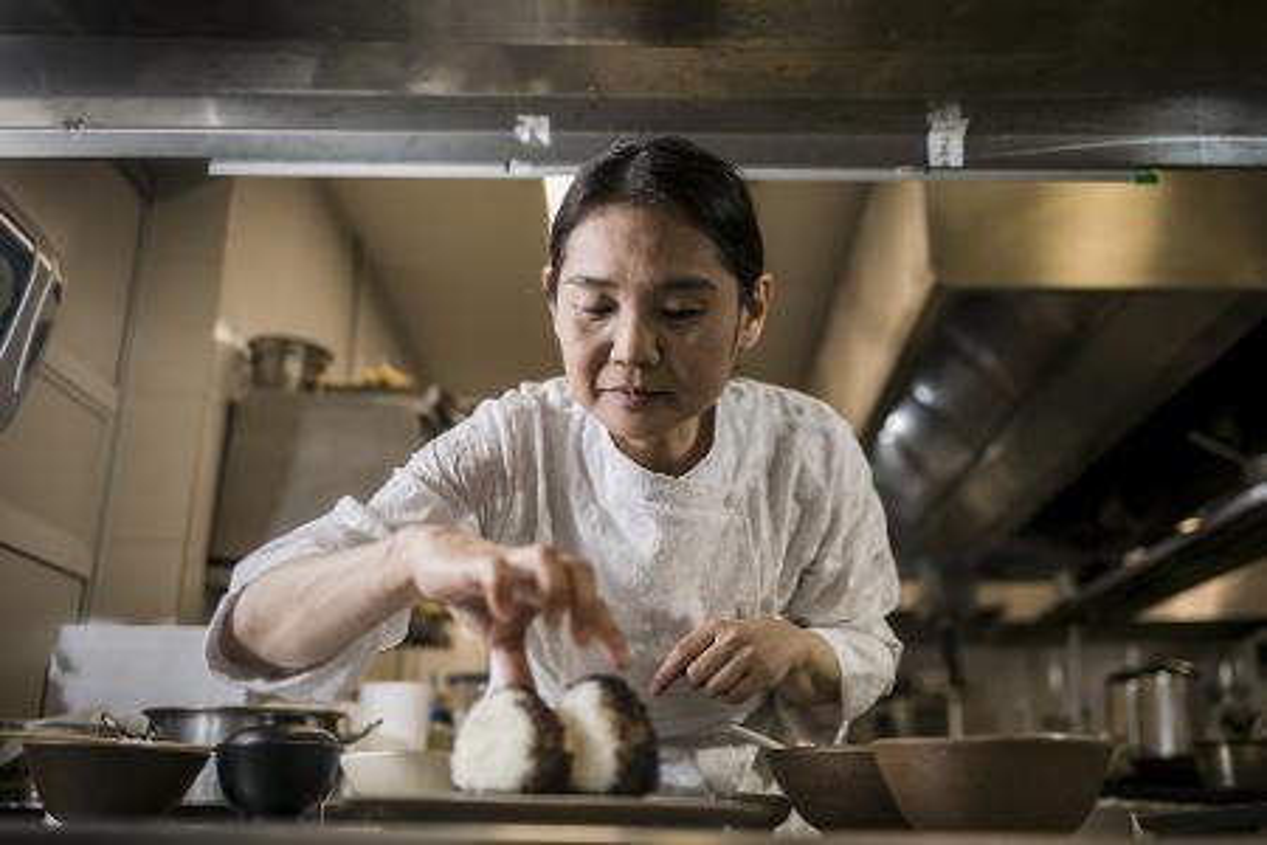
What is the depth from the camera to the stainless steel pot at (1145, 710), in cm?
402.0
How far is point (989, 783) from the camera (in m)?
0.882
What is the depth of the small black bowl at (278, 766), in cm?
87.6
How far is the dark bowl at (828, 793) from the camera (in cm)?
102.4
